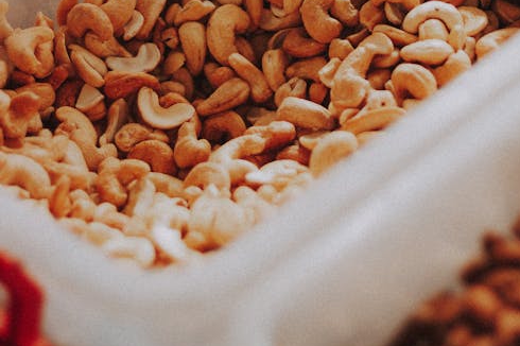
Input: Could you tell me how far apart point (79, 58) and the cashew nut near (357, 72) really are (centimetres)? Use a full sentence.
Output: The Euclidean distance from point (79, 58) to the cashew nut near (357, 72) measures 10.5 centimetres.
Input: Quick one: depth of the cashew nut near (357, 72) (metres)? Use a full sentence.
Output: Looking through the camera, the cashew nut near (357, 72) is about 0.714 metres away.
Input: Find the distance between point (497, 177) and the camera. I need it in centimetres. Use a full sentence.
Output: Point (497, 177) appears at a camera distance of 60.4 centimetres.
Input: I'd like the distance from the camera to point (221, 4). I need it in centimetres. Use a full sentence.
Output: From the lens, point (221, 4) is about 77.1 centimetres away.
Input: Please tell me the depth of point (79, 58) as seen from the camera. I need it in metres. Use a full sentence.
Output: The z-distance from the camera to point (79, 58) is 0.748 metres.
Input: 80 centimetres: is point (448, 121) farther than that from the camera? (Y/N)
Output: N
